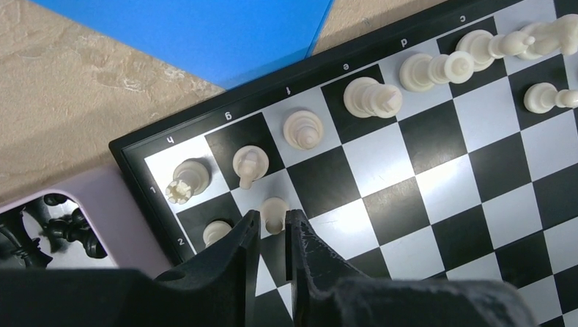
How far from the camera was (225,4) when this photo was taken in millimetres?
158

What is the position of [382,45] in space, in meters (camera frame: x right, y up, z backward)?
(0.047, 0.058, -0.155)

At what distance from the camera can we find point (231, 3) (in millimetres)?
159

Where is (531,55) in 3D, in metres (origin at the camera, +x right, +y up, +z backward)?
(0.122, 0.055, -0.155)

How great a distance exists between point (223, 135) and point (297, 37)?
0.210ft

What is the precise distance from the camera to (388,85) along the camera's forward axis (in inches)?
4.76

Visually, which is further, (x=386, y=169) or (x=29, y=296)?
(x=386, y=169)

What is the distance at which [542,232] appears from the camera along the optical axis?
183 mm

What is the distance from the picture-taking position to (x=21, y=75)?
0.536 ft

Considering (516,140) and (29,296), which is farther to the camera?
(516,140)

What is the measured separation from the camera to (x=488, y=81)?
0.16m

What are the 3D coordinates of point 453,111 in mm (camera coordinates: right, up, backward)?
(86, 28, -164)

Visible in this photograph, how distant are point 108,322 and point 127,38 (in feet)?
0.54

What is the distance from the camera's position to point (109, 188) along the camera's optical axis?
5.90 inches

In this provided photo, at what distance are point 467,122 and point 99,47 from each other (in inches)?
7.74

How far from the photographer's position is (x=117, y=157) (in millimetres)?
159

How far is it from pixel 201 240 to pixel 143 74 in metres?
0.09

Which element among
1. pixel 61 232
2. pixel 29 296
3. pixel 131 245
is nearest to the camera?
pixel 29 296

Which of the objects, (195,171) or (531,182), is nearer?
(195,171)

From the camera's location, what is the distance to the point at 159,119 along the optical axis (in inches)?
6.76

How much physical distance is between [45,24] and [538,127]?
0.27 metres

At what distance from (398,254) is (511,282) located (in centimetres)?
7.7

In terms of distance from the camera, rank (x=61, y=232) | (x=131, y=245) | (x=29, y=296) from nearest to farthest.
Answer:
(x=29, y=296) → (x=131, y=245) → (x=61, y=232)
